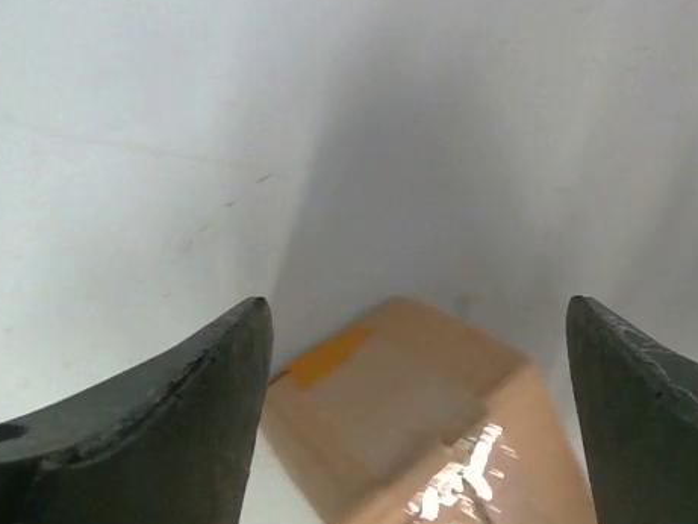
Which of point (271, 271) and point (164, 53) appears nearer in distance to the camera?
point (164, 53)

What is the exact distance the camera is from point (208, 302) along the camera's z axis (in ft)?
1.070

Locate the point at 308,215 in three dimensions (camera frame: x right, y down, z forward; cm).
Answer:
(-2.0, -2.4, 33.6)

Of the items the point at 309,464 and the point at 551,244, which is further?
the point at 551,244

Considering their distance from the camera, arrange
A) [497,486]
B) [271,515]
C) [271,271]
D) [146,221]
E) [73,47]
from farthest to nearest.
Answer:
[271,515]
[271,271]
[146,221]
[73,47]
[497,486]

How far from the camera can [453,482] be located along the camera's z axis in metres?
0.251

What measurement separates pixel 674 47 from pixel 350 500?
1.173ft

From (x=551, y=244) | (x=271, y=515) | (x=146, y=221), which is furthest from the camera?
(x=551, y=244)

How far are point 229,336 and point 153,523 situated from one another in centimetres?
3.7

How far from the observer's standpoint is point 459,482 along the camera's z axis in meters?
0.252

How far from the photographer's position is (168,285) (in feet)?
1.042

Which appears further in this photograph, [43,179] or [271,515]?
[271,515]

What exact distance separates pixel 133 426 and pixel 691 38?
45.0cm

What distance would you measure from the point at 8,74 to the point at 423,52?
0.191 meters

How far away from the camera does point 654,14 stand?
394 millimetres

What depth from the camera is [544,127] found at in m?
0.380

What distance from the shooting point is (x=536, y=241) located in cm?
39.5

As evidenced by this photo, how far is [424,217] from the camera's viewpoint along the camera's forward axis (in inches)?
14.22

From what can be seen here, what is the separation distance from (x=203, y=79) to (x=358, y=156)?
0.084m

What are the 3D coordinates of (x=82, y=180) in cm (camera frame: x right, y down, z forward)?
(-11.4, -3.5, 29.5)

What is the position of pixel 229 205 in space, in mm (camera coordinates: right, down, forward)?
(-56, -28, 320)

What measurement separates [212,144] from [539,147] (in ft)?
0.631

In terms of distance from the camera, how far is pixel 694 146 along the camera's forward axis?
1.415ft
